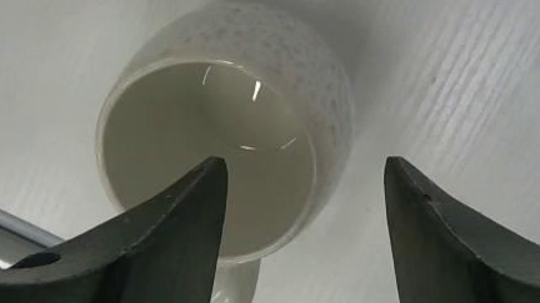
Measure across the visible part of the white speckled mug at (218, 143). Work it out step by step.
Actual size ≈ 7.9 cm
Endpoints: (122, 74), (315, 213)
Size in pixels = √((315 - 122)² + (213 - 74)²) = 238 px
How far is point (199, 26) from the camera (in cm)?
16.9
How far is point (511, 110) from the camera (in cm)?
23.2
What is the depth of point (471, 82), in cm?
23.1
